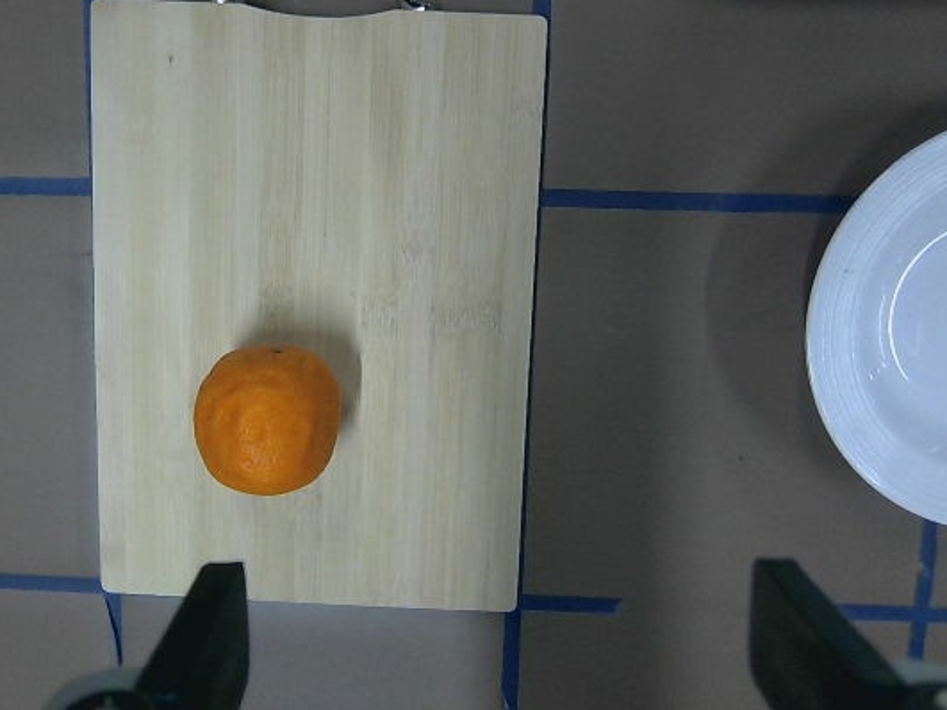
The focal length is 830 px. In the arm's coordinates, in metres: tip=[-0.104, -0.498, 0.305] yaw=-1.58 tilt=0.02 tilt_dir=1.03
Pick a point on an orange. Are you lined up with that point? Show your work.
Orange: pixel (270, 405)
Going straight down, the gripper lands at: (461, 331)
Error right in the image ≈ -0.095 m
Error up in the image ≈ -0.024 m
Image right, in the arm's axes = (cos(yaw), sin(yaw)) = (cos(-1.58), sin(-1.58)) = (-0.009, -1.000)
Image up, in the arm's axes = (-sin(yaw), cos(yaw)) = (1.000, -0.009)
Move = error right * image right + error up * image up = -0.095 * (-0.009, -1.000) + (-0.024) * (1.000, -0.009) = (-0.023, 0.095) m
Target = tip + move = (-0.104, -0.498) + (-0.023, 0.095) = (-0.127, -0.403) m
Length of the move = sqrt((-0.023)^2 + 0.095^2) = 0.098 m
Lined up (within 0.02 m)? 0.098 >= 0.02, so no
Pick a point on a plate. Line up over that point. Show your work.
Plate: pixel (899, 309)
Going straight down, the gripper lands at: (461, 331)
Error right in the image ≈ 0.239 m
Error up in the image ≈ 0.007 m
Image right, in the arm's axes = (cos(yaw), sin(yaw)) = (cos(-1.58), sin(-1.58)) = (-0.009, -1.000)
Image up, in the arm's axes = (-sin(yaw), cos(yaw)) = (1.000, -0.009)
Move = error right * image right + error up * image up = 0.239 * (-0.009, -1.000) + 0.007 * (1.000, -0.009) = (0.005, -0.239) m
Target = tip + move = (-0.104, -0.498) + (0.005, -0.239) = (-0.099, -0.737) m
Length of the move = sqrt(0.005^2 + (-0.239)^2) = 0.239 m
Already lined up (within 0.02 m)? 0.239 >= 0.02, so no
